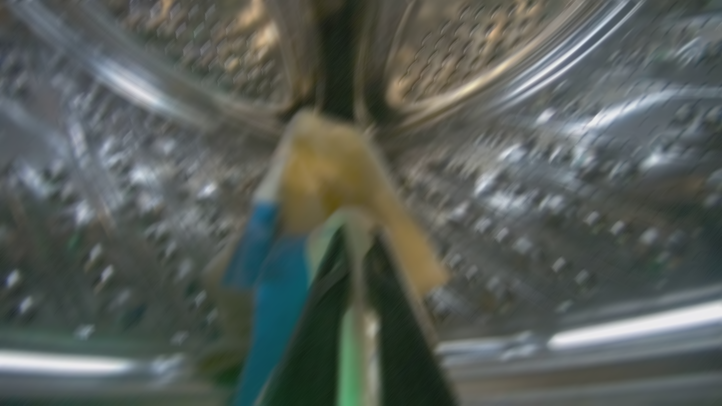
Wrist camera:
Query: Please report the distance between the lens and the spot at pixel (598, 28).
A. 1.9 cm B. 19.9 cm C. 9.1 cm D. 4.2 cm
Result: B
